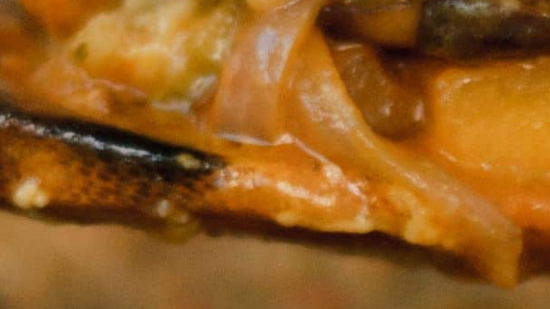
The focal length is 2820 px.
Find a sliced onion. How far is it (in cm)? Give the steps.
Pixel: (394, 164)
Edge pixels: (288, 72), (517, 271)
Size in the image = sqrt((517 - 288)^2 + (271 - 72)^2) = 303 px
Physical size ≈ 3.0 cm
Depth = focal length * physical size / size in the image = 2820 * 3.0 / 303 = 27.9 cm
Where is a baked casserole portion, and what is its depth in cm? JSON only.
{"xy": [521, 4], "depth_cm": 27.7}
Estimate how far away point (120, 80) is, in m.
0.286
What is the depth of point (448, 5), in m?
0.277
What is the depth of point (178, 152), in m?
0.272
